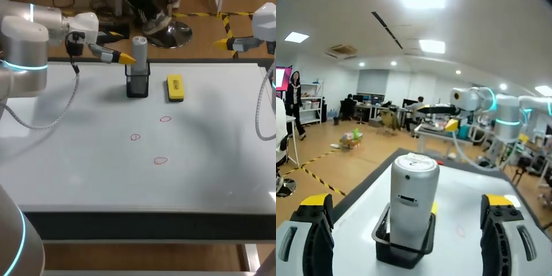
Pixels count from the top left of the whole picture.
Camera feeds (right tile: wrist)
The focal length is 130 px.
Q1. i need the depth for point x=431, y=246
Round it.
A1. Somewhere near 12 cm.

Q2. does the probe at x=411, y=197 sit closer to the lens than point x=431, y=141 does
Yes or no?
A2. Yes.

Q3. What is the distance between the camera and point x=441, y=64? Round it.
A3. I'd say 352 cm.

